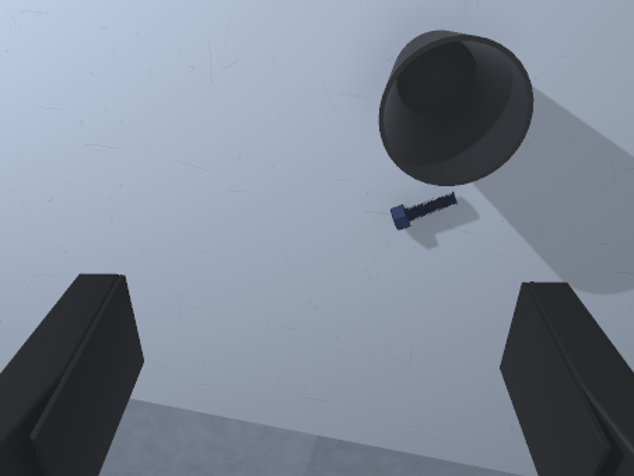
<question>Checking: how far is the spot at pixel (x=185, y=321) from my camera right now?</question>
<answer>52.5 cm</answer>
<question>Depth to the cup at (x=454, y=108), please.</question>
<answer>40.7 cm</answer>
<question>Camera distance of the bolt at (x=419, y=210)?</question>
<answer>43.9 cm</answer>
<question>How much distance separates the camera from the spot at pixel (x=270, y=223)?</question>
<answer>46.7 cm</answer>
<question>How far would I have to move to get from the bolt at (x=419, y=210) to the cup at (x=454, y=108) in a straight line?</question>
<answer>8.1 cm</answer>
<question>How far away does the spot at pixel (x=440, y=328) sit from the point where this was shot?</question>
<answer>51.5 cm</answer>
